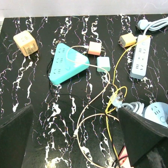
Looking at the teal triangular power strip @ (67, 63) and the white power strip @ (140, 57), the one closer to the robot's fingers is the teal triangular power strip.
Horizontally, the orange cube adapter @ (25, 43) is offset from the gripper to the left.
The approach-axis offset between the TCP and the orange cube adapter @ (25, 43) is 344 millimetres.
